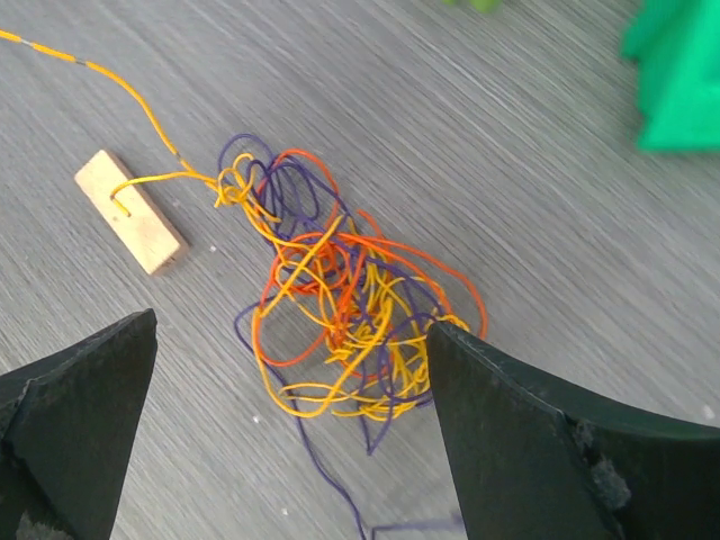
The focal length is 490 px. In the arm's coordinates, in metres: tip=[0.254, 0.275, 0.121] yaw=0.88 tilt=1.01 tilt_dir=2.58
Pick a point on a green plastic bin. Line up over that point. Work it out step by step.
Green plastic bin: pixel (698, 42)
Where the gripper would land: (332, 327)
Error right in the image ≈ 0.140 m
Error up in the image ≈ 0.101 m
Image right, in the arm's axes = (cos(yaw), sin(yaw)) = (cos(0.88), sin(0.88)) = (0.637, 0.771)
Image up, in the arm's axes = (-sin(yaw), cos(yaw)) = (-0.771, 0.637)
Move = error right × image right + error up × image up = 0.140 × (0.637, 0.771) + 0.101 × (-0.771, 0.637) = (0.011, 0.172) m
Target = tip + move = (0.254, 0.275) + (0.011, 0.172) = (0.265, 0.447) m
Distance to move = √(0.011² + 0.172²) = 0.172 m
Lined up before moving (within 0.02 m)? 0.172 ≥ 0.02, so no
